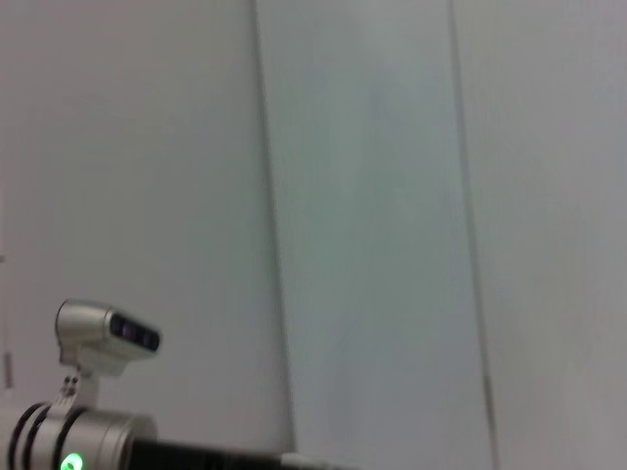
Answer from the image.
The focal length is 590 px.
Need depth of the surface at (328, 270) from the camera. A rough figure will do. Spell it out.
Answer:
Seventy-four centimetres
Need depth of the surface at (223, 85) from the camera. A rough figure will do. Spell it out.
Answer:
Eighty centimetres
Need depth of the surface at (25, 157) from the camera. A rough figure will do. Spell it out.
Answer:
Sixty-seven centimetres
